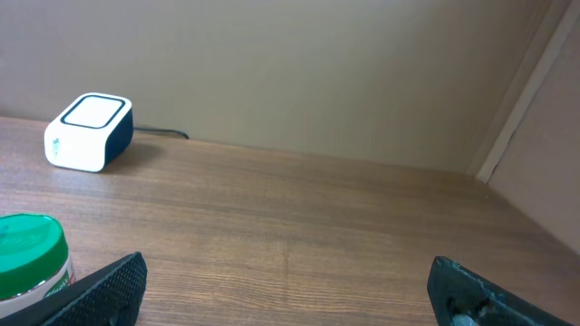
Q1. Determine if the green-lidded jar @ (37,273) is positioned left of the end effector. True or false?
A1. True

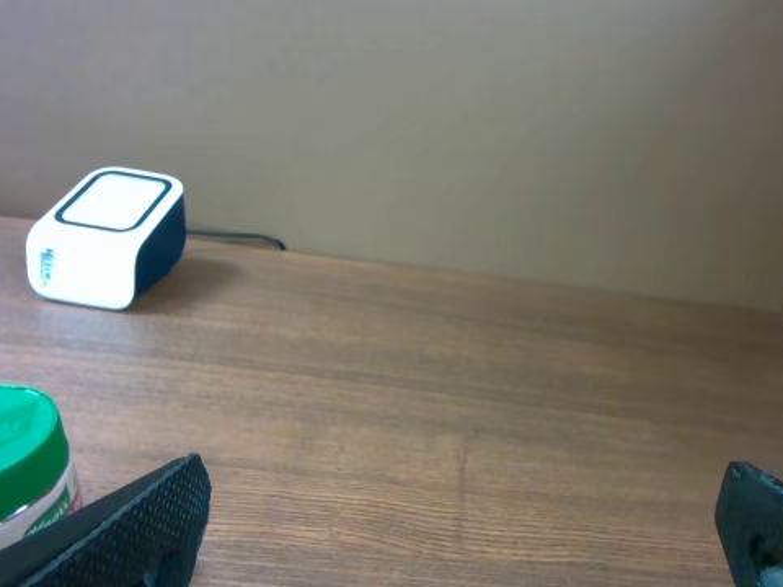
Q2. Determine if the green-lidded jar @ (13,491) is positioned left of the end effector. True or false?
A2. True

